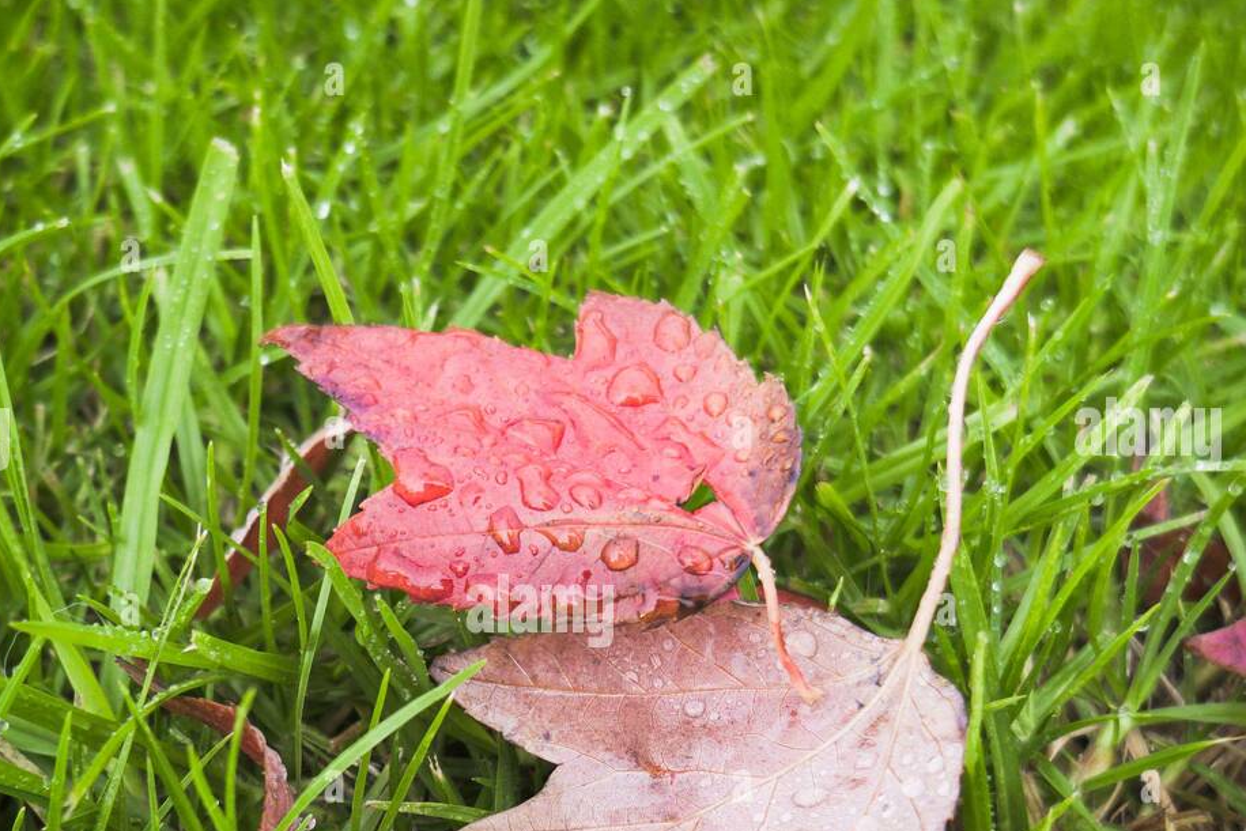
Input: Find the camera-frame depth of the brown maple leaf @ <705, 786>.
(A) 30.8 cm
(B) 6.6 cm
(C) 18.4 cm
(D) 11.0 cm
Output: (C) 18.4 cm
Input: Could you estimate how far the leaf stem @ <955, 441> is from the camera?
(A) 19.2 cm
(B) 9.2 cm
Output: (A) 19.2 cm
